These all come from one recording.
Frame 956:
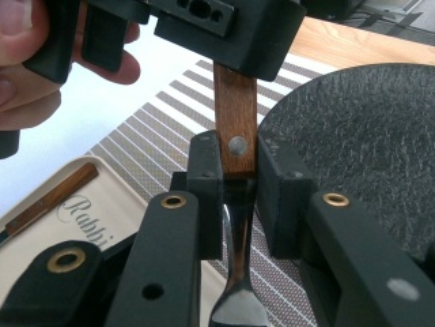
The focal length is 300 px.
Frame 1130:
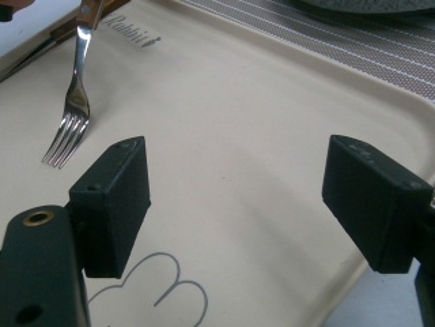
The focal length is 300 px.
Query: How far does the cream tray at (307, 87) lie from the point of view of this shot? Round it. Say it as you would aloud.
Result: twenty-one centimetres
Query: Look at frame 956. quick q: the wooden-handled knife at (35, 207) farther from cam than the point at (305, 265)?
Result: yep
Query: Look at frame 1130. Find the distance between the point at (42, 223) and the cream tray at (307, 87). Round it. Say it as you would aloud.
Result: eighteen centimetres
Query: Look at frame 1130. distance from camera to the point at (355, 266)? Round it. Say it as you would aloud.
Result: thirteen centimetres
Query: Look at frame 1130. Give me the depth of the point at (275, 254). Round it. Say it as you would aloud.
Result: fifteen centimetres
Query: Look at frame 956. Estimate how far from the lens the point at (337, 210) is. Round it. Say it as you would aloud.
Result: seven centimetres
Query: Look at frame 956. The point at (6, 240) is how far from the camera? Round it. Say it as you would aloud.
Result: twenty-eight centimetres
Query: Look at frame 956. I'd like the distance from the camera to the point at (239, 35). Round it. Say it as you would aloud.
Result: eight centimetres
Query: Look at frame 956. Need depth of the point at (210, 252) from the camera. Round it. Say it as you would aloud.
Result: eight centimetres
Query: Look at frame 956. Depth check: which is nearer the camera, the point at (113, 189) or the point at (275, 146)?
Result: the point at (275, 146)
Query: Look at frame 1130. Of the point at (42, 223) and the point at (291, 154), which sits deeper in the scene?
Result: the point at (291, 154)
